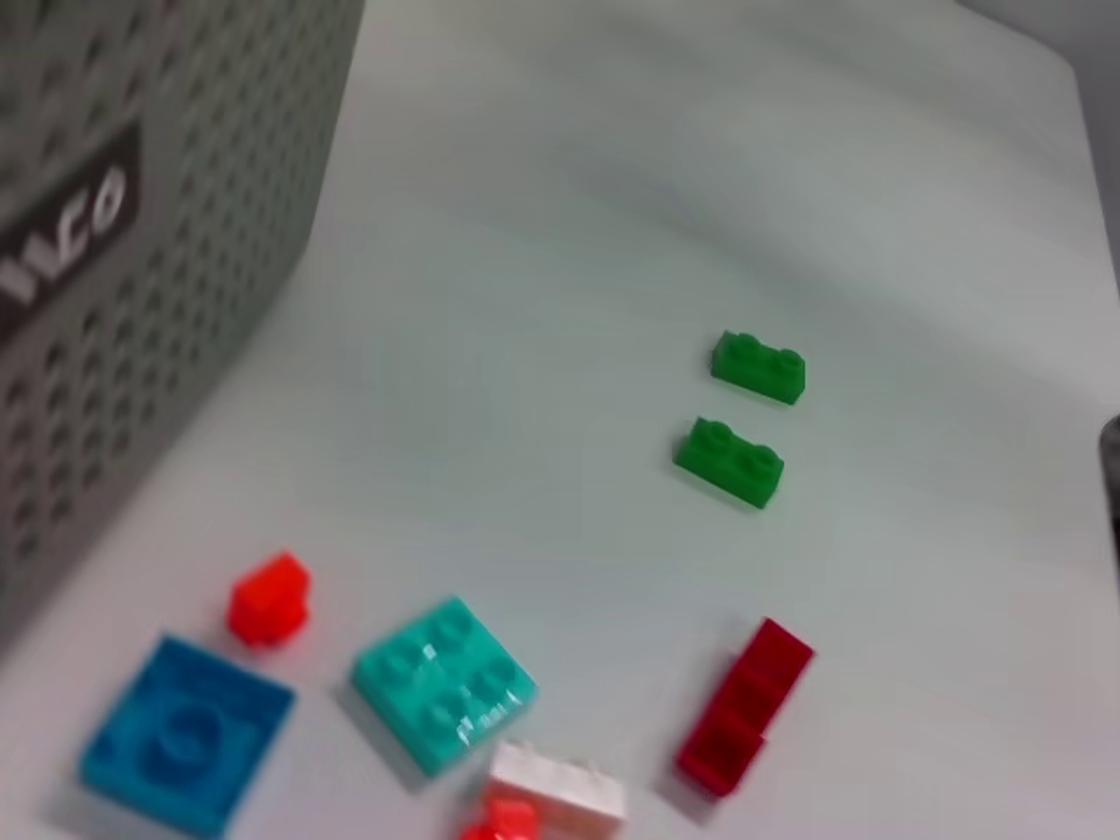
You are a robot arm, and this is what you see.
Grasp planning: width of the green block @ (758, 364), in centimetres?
Around 1.8 centimetres across.
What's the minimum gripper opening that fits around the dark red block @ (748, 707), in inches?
0.7 inches wide.
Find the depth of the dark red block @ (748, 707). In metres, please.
Around 0.268 metres.
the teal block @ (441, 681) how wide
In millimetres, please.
I'd say 33 millimetres.
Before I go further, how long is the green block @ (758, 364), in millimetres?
Somewhere around 34 millimetres.
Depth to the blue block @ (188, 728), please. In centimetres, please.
It's roughly 22.3 centimetres from the lens.
